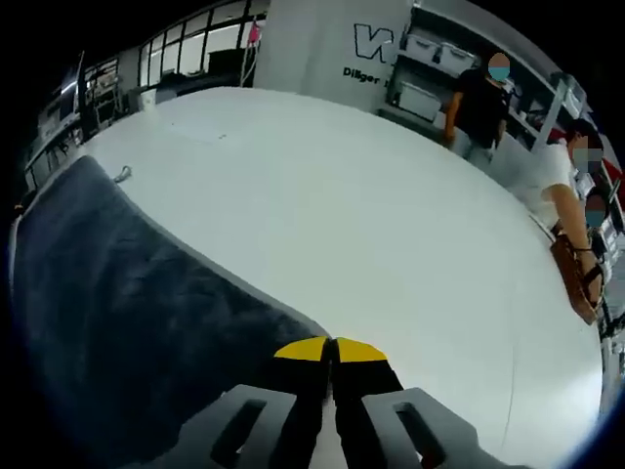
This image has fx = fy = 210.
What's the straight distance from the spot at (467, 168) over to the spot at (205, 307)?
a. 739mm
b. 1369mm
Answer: a.
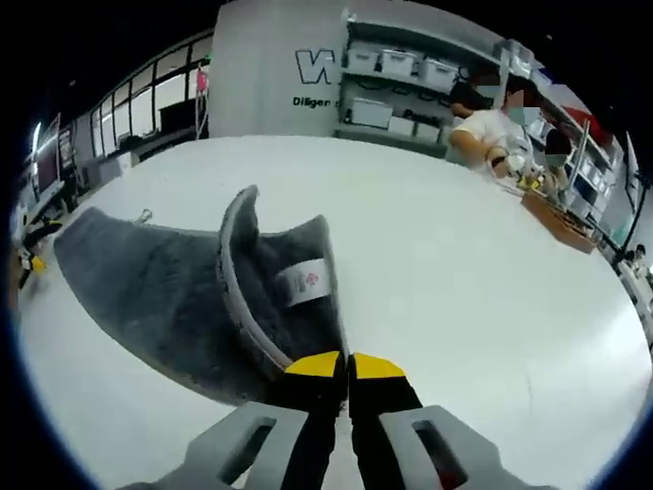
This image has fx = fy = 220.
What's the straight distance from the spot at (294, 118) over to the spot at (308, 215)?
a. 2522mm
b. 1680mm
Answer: a.
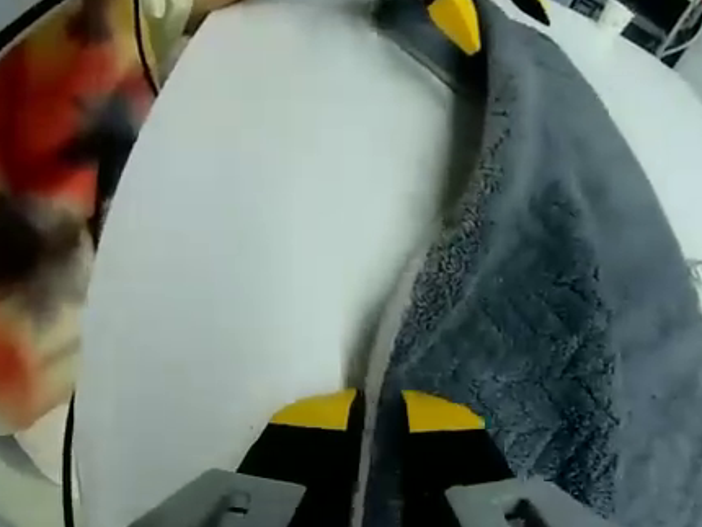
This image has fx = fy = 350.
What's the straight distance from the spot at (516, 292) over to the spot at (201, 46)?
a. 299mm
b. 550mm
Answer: a.
